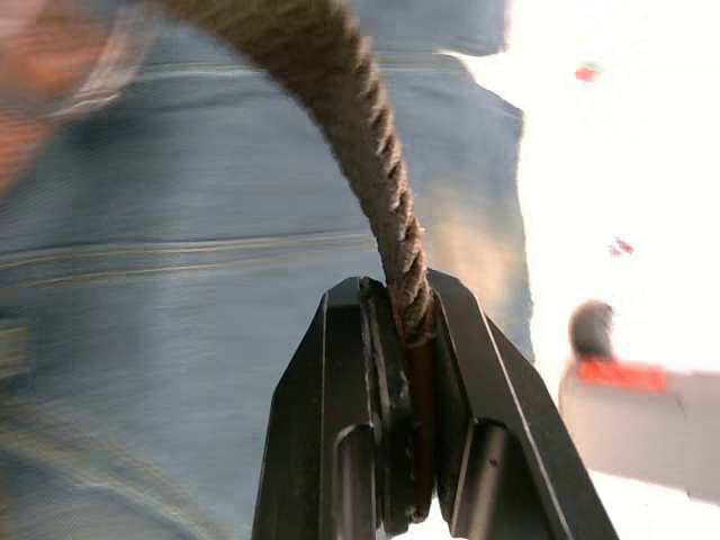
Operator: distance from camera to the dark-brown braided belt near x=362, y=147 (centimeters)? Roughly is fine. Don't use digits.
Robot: six centimetres
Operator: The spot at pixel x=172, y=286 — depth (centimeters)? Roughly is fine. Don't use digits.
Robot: sixteen centimetres
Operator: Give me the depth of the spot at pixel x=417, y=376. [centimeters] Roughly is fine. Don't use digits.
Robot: seven centimetres
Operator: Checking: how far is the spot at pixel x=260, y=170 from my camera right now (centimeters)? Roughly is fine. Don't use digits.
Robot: nineteen centimetres
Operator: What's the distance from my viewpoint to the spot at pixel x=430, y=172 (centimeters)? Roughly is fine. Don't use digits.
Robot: thirty centimetres
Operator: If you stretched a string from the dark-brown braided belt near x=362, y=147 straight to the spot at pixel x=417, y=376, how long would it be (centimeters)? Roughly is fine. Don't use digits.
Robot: four centimetres
